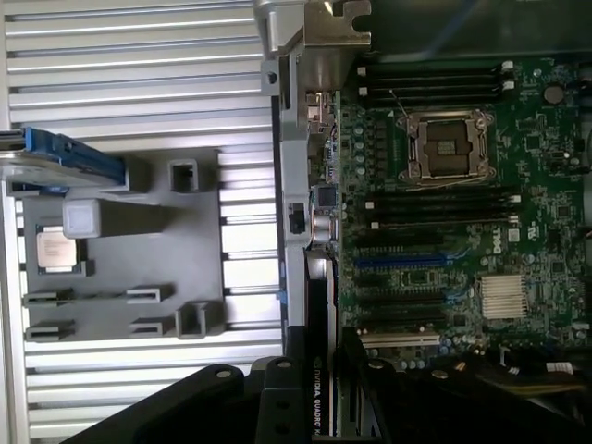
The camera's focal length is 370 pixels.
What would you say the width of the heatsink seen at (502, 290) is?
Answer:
~0.046 m
